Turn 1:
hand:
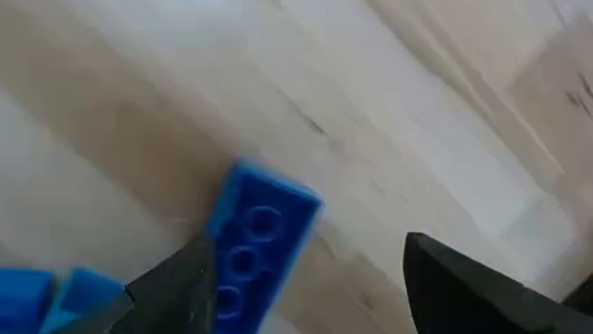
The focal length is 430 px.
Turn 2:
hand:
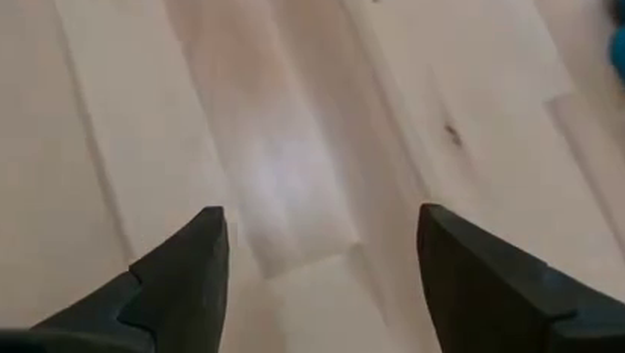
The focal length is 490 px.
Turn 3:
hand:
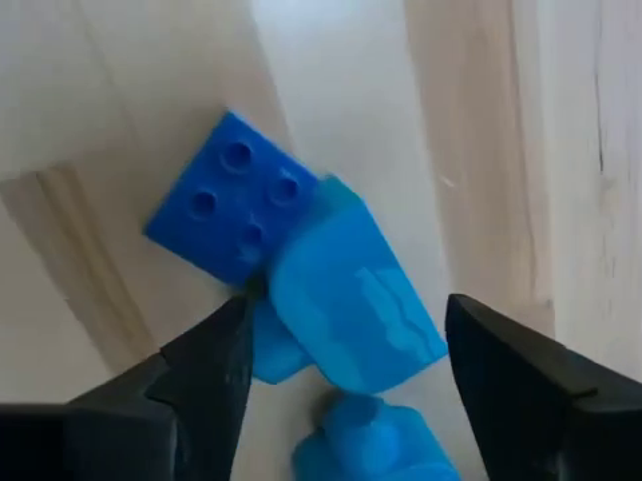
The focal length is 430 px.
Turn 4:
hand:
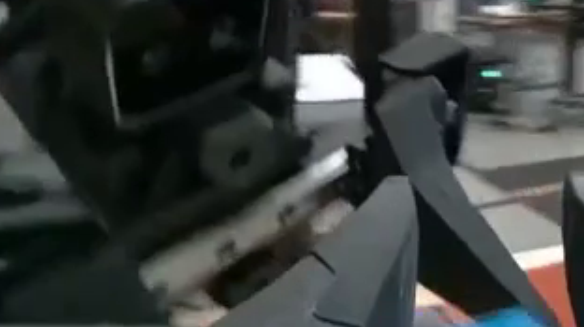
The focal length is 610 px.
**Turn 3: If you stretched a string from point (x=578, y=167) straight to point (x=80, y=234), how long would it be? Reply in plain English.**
Measured point to point, point (x=578, y=167) and point (x=80, y=234) are 17.6cm apart.

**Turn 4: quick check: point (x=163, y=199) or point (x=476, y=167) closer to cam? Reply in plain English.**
Measured from the camera, the closer of point (x=163, y=199) and point (x=476, y=167) is point (x=163, y=199).

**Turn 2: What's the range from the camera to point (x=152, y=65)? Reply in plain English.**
Point (x=152, y=65) has a depth from the camera of 19.7cm.

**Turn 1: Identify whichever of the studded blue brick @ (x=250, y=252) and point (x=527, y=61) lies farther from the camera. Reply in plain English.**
Of the studded blue brick @ (x=250, y=252) and point (x=527, y=61), the one with the larger depth is point (x=527, y=61).

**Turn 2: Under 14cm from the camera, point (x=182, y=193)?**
Nope.

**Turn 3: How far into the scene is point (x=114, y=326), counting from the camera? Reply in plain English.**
Point (x=114, y=326) sits 14.7cm from the camera.

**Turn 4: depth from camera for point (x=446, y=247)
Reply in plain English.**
Seen from the camera, point (x=446, y=247) lies at a depth of 15.8cm.

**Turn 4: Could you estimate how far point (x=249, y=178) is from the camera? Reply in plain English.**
From where the picture was taken, point (x=249, y=178) is about 17.7cm away.

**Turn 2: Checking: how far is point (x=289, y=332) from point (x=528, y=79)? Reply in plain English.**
The real-world distance between point (x=289, y=332) and point (x=528, y=79) is approximately 16.1cm.

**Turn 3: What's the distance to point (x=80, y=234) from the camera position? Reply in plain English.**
Relative to the camera, point (x=80, y=234) sits at a depth of 13.3cm.

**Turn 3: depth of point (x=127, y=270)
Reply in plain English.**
In camera coordinates, point (x=127, y=270) has a depth of 14.1cm.

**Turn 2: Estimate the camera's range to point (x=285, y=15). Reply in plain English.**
The distance from the camera to point (x=285, y=15) is 21.6cm.

